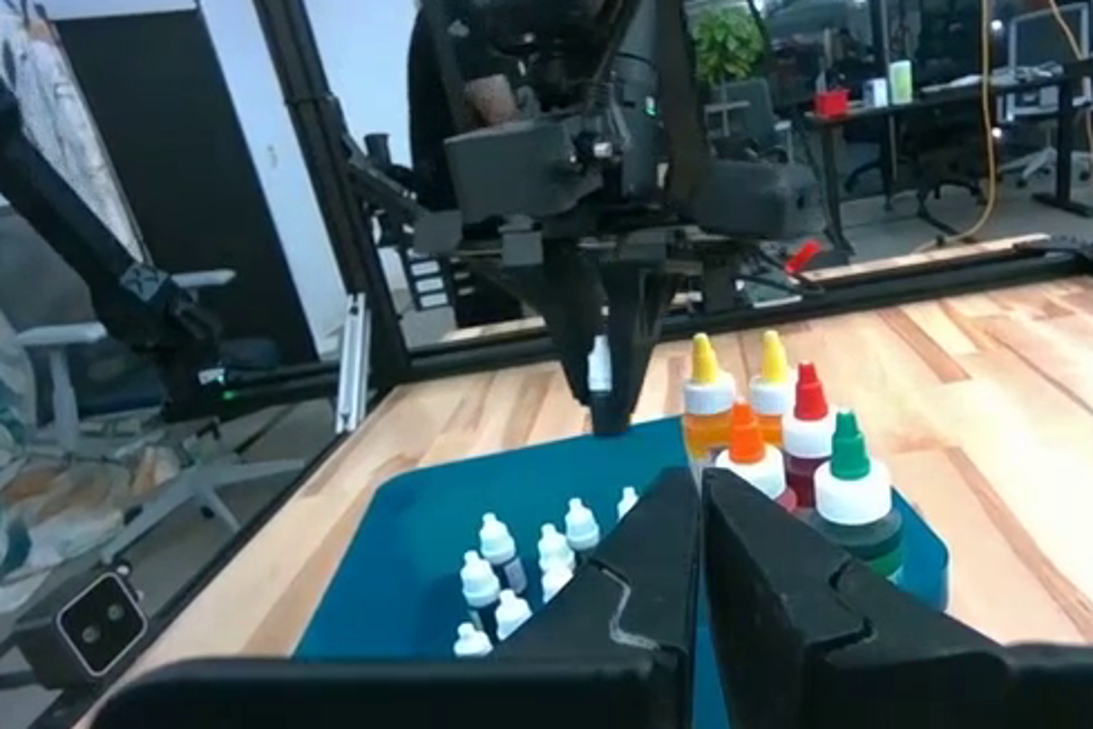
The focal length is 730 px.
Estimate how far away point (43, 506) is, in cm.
205.8
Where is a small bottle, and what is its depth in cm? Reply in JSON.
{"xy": [477, 575], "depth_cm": 35.3}
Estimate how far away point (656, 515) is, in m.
0.09
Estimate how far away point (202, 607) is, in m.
0.45
